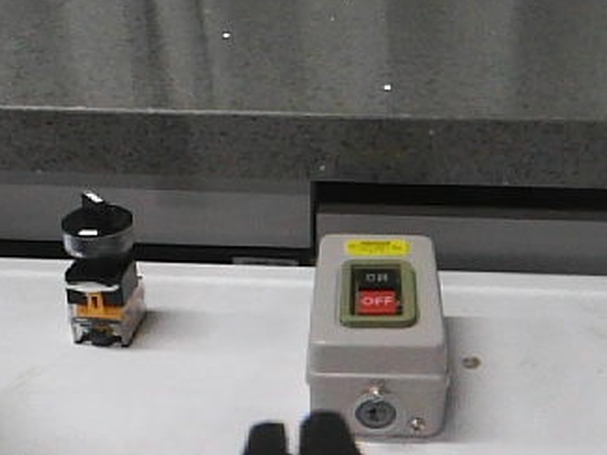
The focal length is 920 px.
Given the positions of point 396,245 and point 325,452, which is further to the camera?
point 396,245

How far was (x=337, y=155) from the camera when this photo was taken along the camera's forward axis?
0.496m

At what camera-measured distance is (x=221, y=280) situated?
0.525 meters

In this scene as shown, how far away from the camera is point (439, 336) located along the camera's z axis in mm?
379

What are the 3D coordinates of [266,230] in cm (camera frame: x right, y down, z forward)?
(-2.2, 0.2, 53.7)

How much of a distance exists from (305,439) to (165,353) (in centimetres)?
36.2

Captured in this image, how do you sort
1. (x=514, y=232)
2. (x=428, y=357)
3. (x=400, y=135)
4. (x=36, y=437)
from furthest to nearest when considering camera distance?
(x=514, y=232), (x=400, y=135), (x=36, y=437), (x=428, y=357)

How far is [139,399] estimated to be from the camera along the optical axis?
0.424 meters

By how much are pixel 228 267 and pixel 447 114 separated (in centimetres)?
15.4

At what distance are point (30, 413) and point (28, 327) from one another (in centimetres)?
7.7

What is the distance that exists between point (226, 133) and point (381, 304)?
0.496 ft

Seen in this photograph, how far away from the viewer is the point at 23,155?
1.681ft

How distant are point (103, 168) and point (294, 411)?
0.606ft

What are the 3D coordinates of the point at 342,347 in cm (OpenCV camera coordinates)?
(1.6, 4.9, 37.5)

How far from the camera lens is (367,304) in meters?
0.396

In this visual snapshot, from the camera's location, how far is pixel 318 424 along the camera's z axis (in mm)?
111

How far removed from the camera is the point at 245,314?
49.1 centimetres

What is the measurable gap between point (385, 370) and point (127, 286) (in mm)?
148

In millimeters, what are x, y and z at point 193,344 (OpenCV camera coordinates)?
(-56, 59, 465)

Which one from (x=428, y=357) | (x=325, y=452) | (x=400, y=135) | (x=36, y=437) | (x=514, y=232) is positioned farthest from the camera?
(x=514, y=232)

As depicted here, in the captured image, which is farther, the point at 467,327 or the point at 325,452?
the point at 467,327

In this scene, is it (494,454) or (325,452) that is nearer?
(325,452)

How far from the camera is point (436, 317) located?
0.393 m
